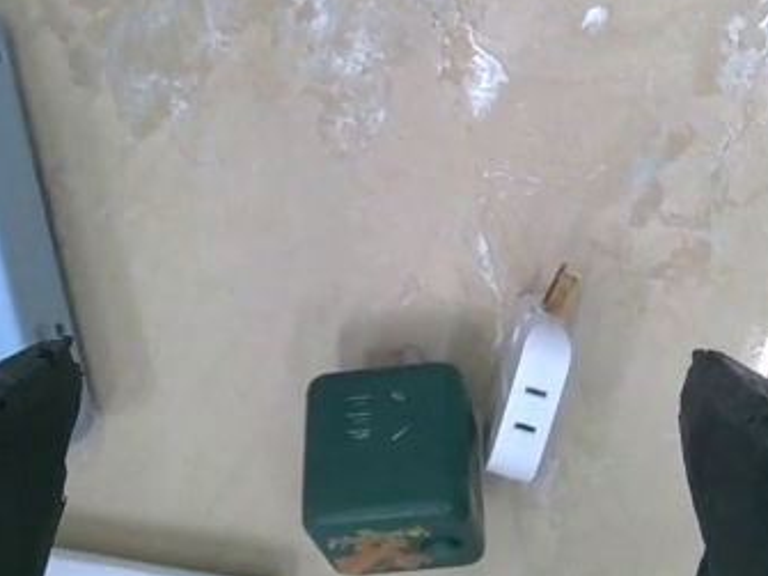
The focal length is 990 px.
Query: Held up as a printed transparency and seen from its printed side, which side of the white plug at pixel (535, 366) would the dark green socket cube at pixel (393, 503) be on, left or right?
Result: Left.
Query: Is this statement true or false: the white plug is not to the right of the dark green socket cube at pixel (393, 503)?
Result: False.
